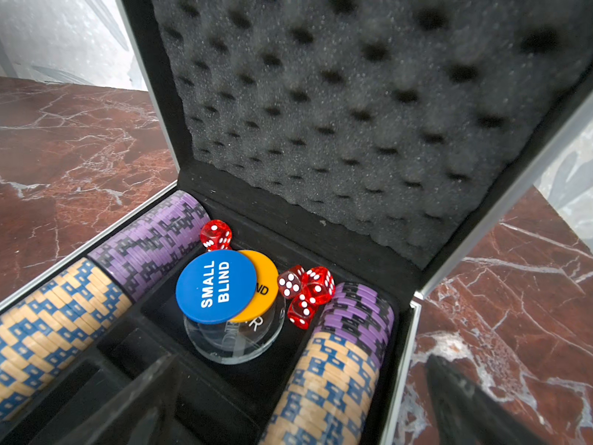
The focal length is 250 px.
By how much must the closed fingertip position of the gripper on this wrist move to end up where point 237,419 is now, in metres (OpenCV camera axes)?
(-0.032, 0.044, 0.034)

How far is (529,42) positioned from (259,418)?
0.581 feet

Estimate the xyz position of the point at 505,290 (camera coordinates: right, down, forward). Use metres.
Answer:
(0.173, 0.052, 0.204)

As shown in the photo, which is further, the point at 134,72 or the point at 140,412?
the point at 134,72

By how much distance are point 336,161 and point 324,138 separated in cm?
1.4

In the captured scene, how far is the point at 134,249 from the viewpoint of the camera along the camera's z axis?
0.153m

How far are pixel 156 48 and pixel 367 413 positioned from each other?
21.9 cm

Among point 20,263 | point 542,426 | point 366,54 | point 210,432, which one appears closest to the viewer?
point 366,54

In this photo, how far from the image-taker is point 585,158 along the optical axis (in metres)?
0.304

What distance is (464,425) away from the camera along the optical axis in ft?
0.244

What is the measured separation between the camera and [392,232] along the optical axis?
154 millimetres

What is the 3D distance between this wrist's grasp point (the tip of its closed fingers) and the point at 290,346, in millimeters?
67

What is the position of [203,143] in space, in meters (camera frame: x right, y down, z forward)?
(-0.073, -0.057, 0.196)

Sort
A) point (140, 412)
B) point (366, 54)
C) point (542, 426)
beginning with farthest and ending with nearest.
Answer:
point (542, 426), point (366, 54), point (140, 412)

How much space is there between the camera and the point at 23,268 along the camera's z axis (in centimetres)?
18.7

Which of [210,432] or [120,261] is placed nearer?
[210,432]

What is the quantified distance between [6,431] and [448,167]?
0.227 metres

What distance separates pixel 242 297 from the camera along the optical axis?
0.499ft

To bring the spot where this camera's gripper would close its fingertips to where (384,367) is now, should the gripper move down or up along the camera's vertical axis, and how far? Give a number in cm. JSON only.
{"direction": "down", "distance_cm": 2.2}

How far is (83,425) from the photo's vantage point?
63 mm

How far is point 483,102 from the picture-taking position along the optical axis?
9.2cm

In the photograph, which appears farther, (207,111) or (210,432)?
(207,111)

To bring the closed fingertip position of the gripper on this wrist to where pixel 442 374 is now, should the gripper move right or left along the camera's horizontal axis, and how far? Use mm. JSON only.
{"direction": "right", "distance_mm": 48}

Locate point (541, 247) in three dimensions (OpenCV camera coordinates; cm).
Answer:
(23.7, 2.3, 23.8)

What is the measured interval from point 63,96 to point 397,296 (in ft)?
1.621

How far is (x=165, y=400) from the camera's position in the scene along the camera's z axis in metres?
0.085

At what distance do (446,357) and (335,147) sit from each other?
15.0 cm
